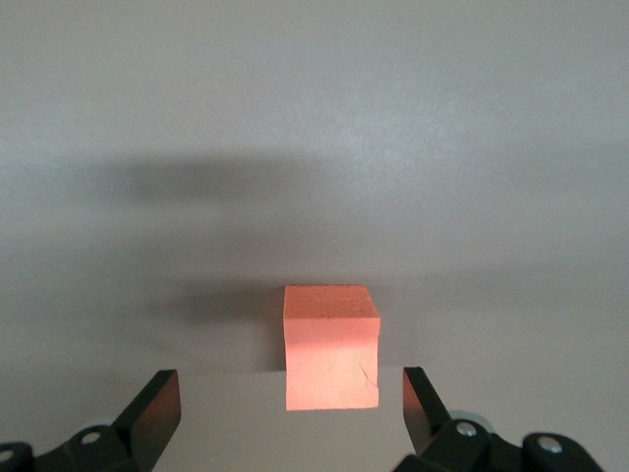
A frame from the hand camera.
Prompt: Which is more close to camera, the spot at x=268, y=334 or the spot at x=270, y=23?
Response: The spot at x=270, y=23.

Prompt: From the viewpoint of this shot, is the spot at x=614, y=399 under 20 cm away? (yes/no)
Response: No.

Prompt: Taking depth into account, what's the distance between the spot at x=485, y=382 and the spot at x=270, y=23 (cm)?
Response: 31 cm.

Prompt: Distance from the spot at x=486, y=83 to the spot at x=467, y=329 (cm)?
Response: 18 cm.

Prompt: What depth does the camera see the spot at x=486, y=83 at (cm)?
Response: 26 cm.

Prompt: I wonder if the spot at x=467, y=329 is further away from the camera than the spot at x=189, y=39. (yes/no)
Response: Yes.

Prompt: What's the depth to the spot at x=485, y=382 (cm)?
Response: 31 cm.

